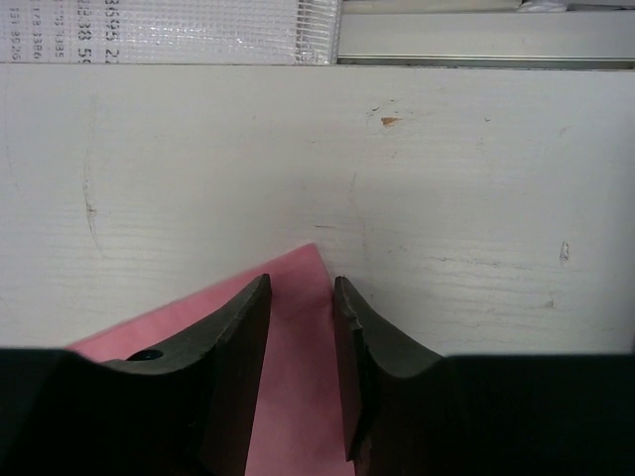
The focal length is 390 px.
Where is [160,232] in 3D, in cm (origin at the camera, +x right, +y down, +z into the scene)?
(-6.7, -0.5, 16.5)

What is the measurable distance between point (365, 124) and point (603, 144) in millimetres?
87

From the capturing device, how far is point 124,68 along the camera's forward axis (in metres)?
0.171

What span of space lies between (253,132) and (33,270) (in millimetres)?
118

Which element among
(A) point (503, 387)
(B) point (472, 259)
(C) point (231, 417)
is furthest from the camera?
(B) point (472, 259)

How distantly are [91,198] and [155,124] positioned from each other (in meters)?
0.044

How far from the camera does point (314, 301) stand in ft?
0.496

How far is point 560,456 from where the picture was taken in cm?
3.0

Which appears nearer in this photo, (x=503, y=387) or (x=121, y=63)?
(x=503, y=387)

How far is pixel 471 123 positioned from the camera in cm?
14.7

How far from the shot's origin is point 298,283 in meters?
0.153

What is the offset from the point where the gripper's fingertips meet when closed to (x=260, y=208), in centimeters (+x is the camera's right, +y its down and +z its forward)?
(-1.7, -3.1, 0.9)

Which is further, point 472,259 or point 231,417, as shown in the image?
point 472,259

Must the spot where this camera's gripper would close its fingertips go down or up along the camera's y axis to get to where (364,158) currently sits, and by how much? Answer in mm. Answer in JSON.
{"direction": "up", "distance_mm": 50}

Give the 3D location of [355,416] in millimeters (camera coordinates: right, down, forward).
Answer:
(8, 35, 78)

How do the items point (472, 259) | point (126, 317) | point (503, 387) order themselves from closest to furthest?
point (503, 387)
point (472, 259)
point (126, 317)

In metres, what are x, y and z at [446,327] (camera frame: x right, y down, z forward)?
(0.048, 0.031, 0.145)

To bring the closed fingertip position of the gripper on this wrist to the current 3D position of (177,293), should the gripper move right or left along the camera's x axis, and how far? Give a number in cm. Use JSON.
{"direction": "left", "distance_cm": 5.3}

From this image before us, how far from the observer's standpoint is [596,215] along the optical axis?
13.8 centimetres

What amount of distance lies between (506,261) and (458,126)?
0.054 metres

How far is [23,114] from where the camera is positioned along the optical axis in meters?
0.179

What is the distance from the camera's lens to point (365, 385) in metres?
0.068

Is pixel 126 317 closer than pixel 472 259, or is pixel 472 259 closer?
pixel 472 259

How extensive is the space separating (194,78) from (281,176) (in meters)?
0.058

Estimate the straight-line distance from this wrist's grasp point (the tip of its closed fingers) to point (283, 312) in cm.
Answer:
1.3

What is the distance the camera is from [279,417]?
150 mm

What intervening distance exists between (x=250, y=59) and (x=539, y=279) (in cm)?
15.2
